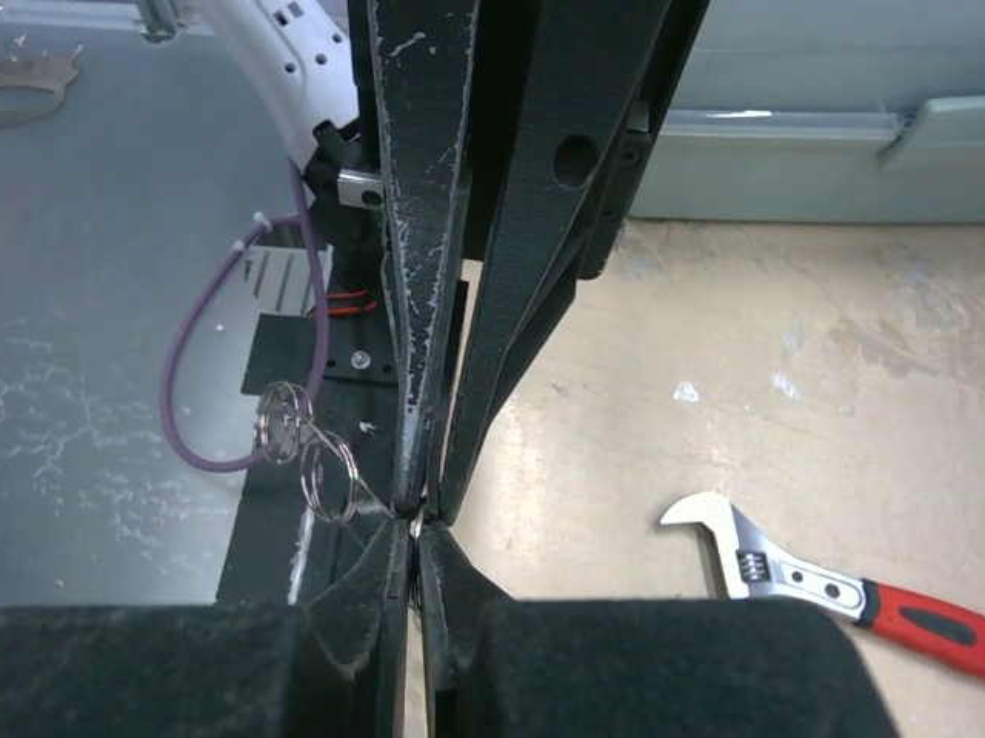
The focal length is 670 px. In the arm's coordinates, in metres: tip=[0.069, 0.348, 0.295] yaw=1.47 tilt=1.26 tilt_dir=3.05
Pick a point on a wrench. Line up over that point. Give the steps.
Wrench: pixel (970, 641)
Going straight down, the gripper lands at: (414, 495)
Error right in the image ≈ 0.031 m
Error up in the image ≈ -0.038 m
Image right, in the arm's axes = (cos(yaw), sin(yaw)) = (cos(1.47), sin(1.47)) = (0.101, 0.995)
Image up, in the arm's axes = (-sin(yaw), cos(yaw)) = (-0.995, 0.101)
Move = error right × image right + error up × image up = 0.031 × (0.101, 0.995) + (-0.038) × (-0.995, 0.101) = (0.041, 0.027) m
New position = tip + move = (0.069, 0.348) + (0.041, 0.027) = (0.110, 0.375) m
Length of the move = √(0.041² + 0.027²) = 0.049 m
Already lined up (within 0.02 m)? 0.049 ≥ 0.02, so no
